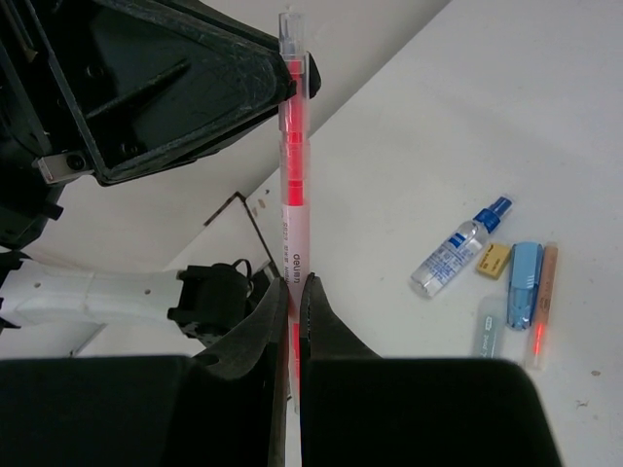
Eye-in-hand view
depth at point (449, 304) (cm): 39.5
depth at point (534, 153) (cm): 41.7
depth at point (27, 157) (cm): 21.2
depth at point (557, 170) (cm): 39.3
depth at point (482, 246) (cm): 39.4
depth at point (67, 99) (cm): 13.8
